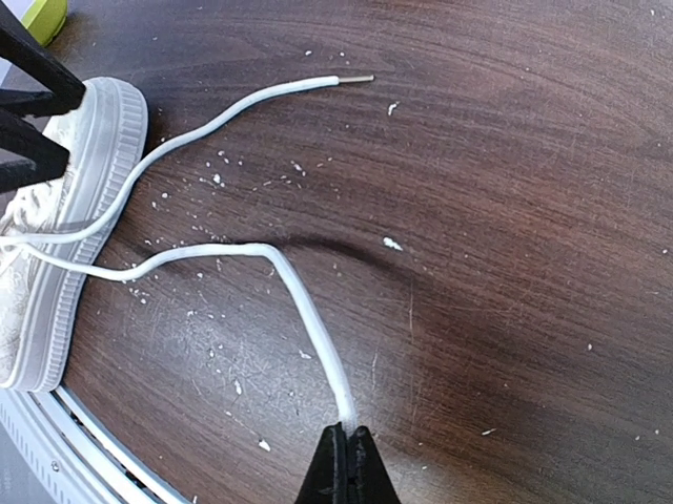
Query: How far into the scene is the point at column 247, row 275, counting from the camera? Give it in mm. Tell me briefly.
Result: Somewhere near 174 mm.
Query: I'm wondering how far the point at column 247, row 275 is from the point at column 105, row 242. Give it in mm. Tell me briefly.
Result: About 123 mm, straight-line.
Query: please estimate depth for the point at column 515, row 190
Give it in mm. Tell me briefly.
Result: 145 mm, roughly.
